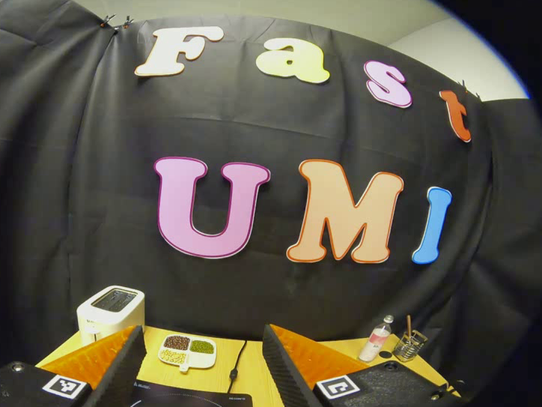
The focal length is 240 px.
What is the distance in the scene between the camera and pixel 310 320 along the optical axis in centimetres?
66.1

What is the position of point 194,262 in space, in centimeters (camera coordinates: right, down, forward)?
(-20.2, 18.1, 60.0)

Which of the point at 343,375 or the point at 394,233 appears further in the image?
the point at 394,233

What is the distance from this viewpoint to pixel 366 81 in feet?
2.192

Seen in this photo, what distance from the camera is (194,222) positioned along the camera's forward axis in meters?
0.606

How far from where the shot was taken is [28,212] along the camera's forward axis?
0.381 m

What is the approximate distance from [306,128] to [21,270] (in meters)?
0.916

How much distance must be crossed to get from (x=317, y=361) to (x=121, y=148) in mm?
712

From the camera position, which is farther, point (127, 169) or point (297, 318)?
point (297, 318)

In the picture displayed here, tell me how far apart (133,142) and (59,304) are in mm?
621

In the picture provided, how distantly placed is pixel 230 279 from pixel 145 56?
880 mm

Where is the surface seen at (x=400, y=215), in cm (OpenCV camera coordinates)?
(39.9, 3.1, 65.3)

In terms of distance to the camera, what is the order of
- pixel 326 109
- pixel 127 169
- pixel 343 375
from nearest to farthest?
pixel 343 375
pixel 127 169
pixel 326 109

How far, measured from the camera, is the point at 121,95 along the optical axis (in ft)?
1.893

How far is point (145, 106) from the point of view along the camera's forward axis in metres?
0.587

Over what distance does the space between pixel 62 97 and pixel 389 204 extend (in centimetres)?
103.8

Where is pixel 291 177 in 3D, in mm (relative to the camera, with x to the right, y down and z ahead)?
(56, -77, 625)

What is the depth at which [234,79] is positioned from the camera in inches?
24.66

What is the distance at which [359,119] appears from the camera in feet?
2.136

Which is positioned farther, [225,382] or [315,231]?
[315,231]

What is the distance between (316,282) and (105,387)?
0.648 metres

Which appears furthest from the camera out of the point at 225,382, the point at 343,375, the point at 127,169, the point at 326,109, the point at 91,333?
the point at 326,109

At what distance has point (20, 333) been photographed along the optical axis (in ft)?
0.955
